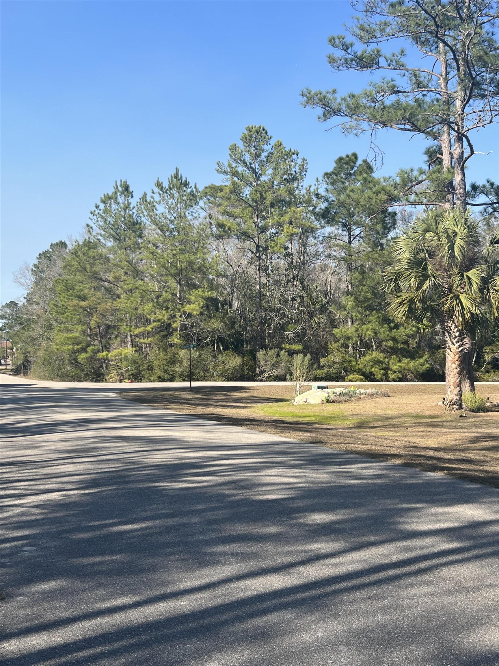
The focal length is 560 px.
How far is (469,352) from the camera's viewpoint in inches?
778

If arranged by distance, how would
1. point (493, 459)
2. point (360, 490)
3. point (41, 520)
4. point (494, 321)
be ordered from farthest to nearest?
point (494, 321)
point (493, 459)
point (360, 490)
point (41, 520)

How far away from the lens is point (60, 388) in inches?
1068

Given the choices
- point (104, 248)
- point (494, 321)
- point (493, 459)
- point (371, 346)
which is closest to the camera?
point (493, 459)

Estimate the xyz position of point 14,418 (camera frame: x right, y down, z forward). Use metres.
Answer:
(-5.79, 2.09, 13.80)

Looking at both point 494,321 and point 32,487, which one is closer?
point 32,487

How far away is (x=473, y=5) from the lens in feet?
64.3

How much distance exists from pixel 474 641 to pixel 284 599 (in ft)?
3.55

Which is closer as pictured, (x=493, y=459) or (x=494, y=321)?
(x=493, y=459)

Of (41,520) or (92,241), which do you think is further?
(92,241)

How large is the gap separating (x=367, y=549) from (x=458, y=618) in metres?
1.17

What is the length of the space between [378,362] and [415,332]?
10.2 ft

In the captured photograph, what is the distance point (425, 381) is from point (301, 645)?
35.3 metres

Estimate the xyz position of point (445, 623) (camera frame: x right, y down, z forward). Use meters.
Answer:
(1.10, 1.62, 3.14)

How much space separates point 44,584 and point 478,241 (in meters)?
15.9

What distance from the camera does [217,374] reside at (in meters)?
35.3

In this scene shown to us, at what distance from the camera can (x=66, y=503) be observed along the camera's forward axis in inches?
225

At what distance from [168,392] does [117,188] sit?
76.2ft

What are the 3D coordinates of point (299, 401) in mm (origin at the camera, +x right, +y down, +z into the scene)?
(1841, 2516, 20469)

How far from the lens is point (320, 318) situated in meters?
39.5

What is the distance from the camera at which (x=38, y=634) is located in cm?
303

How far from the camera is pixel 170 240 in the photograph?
38.2 m

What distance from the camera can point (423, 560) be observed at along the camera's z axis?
4.12m
